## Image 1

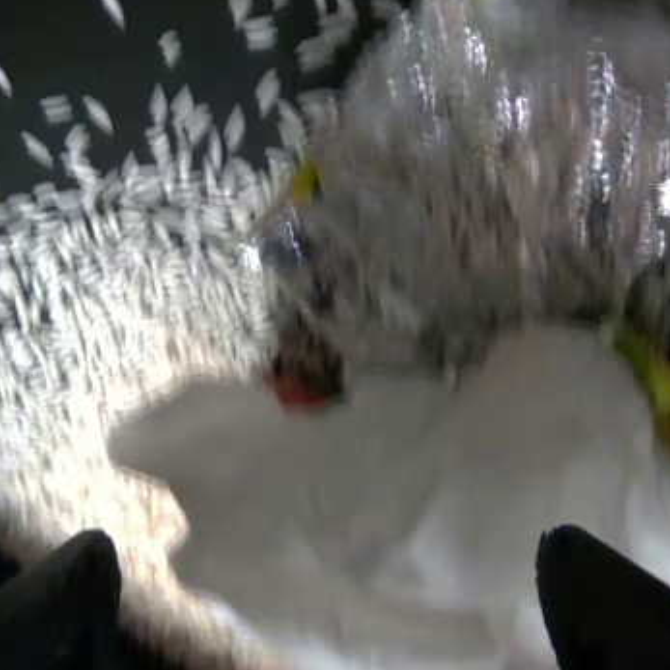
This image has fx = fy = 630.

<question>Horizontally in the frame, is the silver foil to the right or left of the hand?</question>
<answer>right</answer>
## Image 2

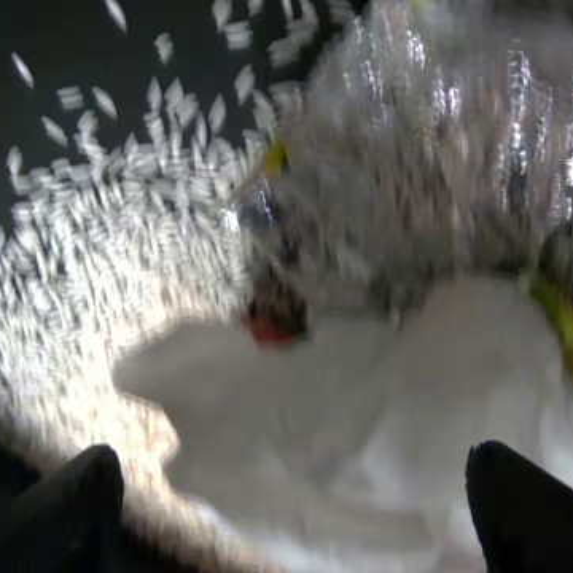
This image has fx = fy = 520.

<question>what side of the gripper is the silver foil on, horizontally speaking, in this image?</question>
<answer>right</answer>
